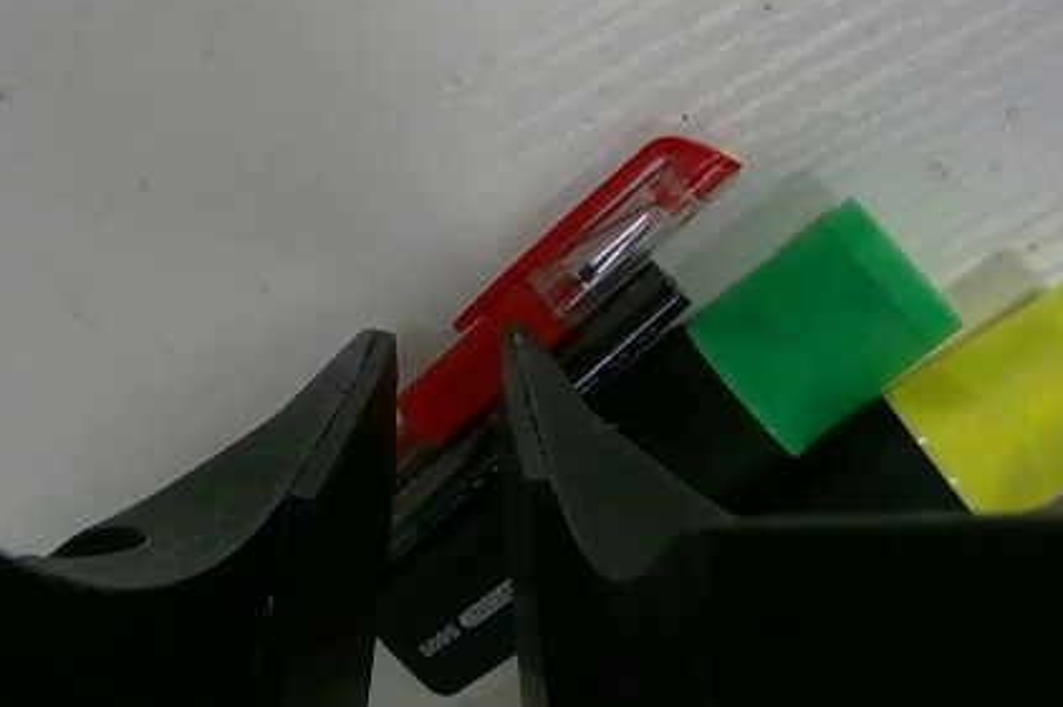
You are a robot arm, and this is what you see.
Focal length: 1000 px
the green cap @ (839, 314) breadth = 3.2 centimetres
the green cap @ (839, 314) depth = 14.6 centimetres
